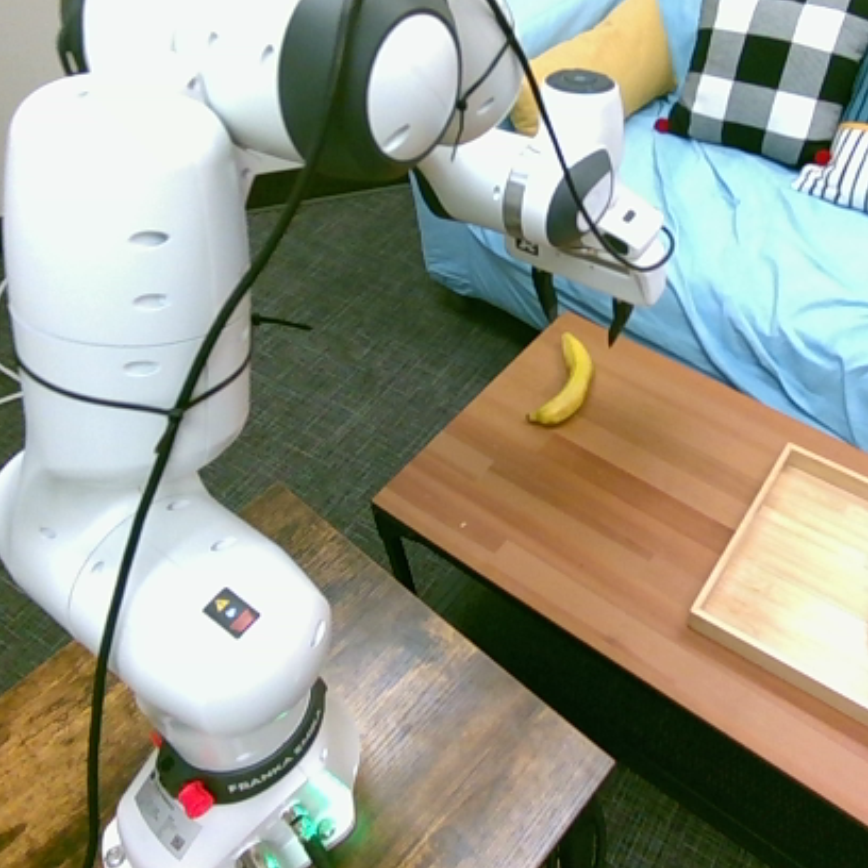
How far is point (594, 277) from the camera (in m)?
1.004
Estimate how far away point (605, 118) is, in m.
0.835
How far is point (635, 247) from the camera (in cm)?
91.7
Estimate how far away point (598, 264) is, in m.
0.985
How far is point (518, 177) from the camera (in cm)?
81.0
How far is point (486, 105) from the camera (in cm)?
59.6
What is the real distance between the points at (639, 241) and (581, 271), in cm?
10.9
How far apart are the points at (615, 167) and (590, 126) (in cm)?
7.2
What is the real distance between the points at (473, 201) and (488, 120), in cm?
22.6
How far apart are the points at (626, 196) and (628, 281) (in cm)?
9.6
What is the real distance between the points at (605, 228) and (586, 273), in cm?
9.5
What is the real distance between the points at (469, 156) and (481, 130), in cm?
21.5
